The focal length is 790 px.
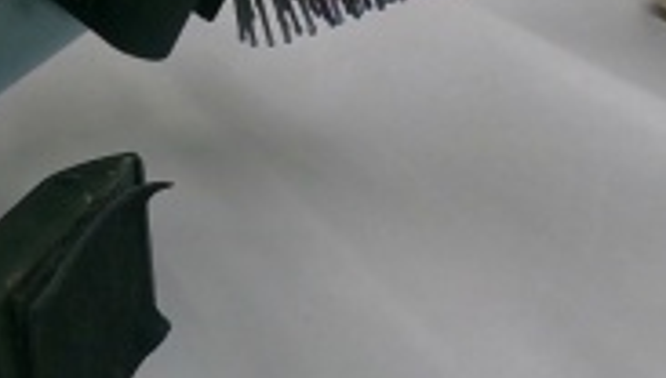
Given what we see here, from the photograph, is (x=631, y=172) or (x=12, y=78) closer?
(x=12, y=78)

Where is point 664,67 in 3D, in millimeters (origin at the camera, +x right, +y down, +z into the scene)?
(127, -47, 298)

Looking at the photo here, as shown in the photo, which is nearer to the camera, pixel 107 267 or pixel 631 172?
pixel 107 267

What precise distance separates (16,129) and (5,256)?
255mm

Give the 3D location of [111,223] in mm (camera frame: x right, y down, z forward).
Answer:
(-24, 4, 88)

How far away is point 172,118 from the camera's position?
30.5cm

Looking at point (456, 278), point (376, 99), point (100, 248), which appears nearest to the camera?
point (100, 248)

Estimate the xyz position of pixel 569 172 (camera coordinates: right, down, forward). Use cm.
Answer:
(7.7, -0.5, 25.3)

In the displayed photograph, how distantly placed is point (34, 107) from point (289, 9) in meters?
0.183

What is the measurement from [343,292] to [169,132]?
112 mm

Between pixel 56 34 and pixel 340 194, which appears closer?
pixel 56 34

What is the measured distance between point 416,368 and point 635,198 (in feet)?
0.304

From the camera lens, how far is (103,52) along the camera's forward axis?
14.02 inches

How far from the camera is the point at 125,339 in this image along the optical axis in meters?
0.093

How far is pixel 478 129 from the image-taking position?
0.908ft

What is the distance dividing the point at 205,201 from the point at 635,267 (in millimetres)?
134

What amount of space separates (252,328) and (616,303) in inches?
3.82

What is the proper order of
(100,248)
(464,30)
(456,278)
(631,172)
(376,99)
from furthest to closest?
1. (464,30)
2. (376,99)
3. (631,172)
4. (456,278)
5. (100,248)

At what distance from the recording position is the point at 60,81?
340 millimetres

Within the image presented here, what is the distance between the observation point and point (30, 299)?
0.232 feet

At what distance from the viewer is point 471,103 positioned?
29.0 cm

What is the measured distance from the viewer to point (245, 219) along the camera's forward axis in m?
0.252

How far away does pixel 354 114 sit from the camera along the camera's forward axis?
0.294m
